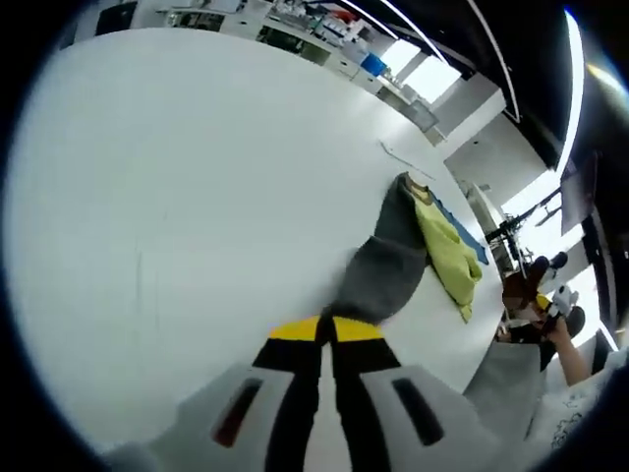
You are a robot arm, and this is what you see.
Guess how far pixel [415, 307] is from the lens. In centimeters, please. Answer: ~26.4 cm.
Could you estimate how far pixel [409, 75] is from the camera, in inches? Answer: ~176.8 in.
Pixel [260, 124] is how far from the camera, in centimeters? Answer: ~27.7 cm.
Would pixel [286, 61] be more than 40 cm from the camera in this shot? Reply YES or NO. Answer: YES.
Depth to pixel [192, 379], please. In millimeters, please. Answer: ~98 mm.
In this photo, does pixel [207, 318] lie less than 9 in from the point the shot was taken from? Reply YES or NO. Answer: YES.
